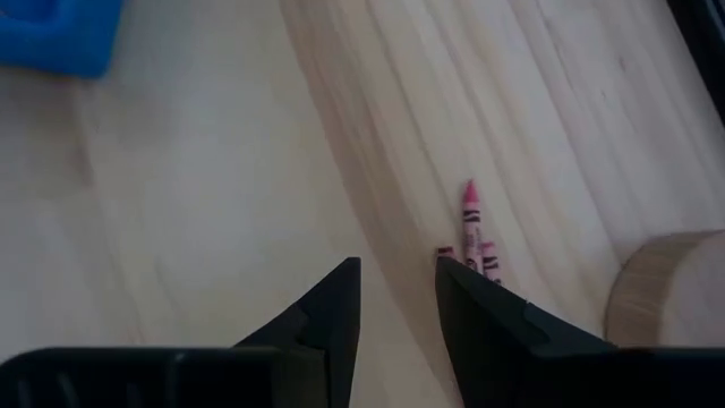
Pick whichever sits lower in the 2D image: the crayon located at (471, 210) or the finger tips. the finger tips
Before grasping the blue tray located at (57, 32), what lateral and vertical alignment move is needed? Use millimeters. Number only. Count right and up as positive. (-114, +67)
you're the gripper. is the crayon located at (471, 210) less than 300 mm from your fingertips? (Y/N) Y
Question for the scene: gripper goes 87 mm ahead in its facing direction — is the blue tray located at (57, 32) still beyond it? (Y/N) N
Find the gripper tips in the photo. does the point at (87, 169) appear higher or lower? higher
